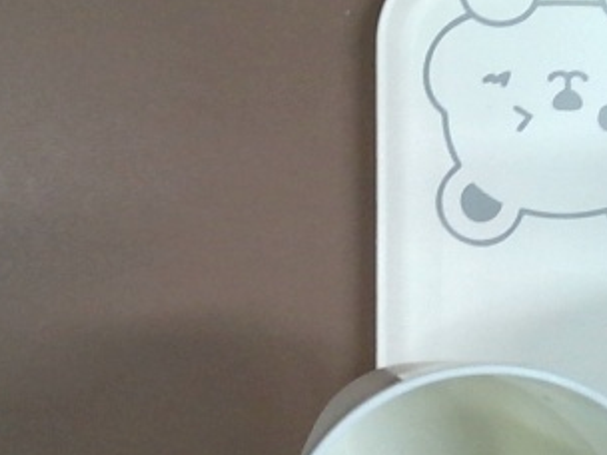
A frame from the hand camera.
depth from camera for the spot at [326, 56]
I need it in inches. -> 11.0 in
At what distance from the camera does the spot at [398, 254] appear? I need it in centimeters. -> 27.9 cm
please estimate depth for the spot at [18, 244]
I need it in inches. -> 11.3 in
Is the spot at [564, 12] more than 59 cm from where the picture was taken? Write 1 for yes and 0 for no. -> 0
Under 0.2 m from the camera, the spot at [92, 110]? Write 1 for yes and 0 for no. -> 0
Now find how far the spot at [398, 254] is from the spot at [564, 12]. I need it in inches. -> 4.1 in
